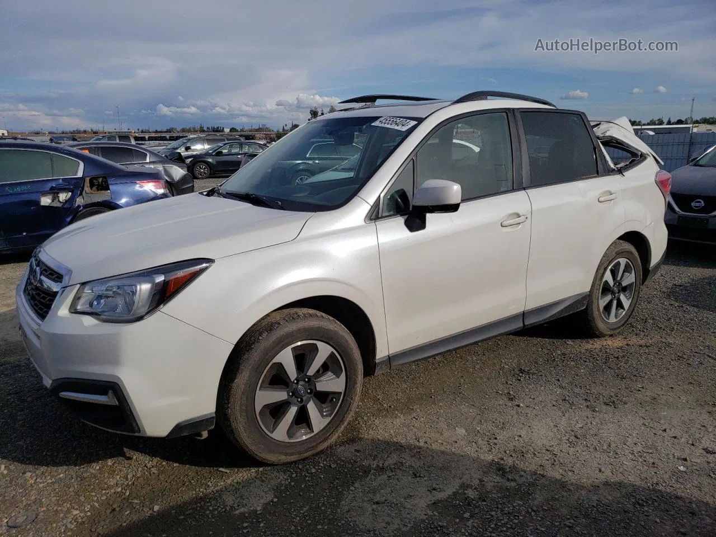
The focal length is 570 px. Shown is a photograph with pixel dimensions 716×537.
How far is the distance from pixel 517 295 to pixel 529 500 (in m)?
1.41

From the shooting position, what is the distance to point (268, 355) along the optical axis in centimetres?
266

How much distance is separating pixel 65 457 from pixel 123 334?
1073 mm

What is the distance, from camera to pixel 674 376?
3.90 meters

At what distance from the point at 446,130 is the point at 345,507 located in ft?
7.23

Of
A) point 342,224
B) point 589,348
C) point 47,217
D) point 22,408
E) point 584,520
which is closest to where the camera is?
point 584,520

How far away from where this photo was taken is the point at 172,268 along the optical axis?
98.9 inches

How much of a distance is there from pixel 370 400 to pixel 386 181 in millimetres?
1394

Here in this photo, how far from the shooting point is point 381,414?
341 cm

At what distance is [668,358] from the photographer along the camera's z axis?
4180 mm

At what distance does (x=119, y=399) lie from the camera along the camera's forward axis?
95.9 inches

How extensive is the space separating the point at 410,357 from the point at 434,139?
1.29 metres

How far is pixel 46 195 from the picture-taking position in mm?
6629

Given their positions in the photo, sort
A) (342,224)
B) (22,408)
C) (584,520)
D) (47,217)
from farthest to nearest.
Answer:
1. (47,217)
2. (22,408)
3. (342,224)
4. (584,520)

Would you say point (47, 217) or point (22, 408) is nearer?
point (22, 408)

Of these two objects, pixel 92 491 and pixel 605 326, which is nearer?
pixel 92 491

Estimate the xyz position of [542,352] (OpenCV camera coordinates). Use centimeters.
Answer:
(140, 64, 430)

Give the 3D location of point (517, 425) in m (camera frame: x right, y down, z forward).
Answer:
(0.92, 0.91, 3.27)

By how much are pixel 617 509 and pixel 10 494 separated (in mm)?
2812

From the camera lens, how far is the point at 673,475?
9.14 feet

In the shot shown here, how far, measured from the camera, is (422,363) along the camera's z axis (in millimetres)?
4109

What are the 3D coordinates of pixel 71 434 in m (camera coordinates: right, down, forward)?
(-1.62, 0.94, 3.19)

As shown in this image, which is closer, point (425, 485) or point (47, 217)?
point (425, 485)
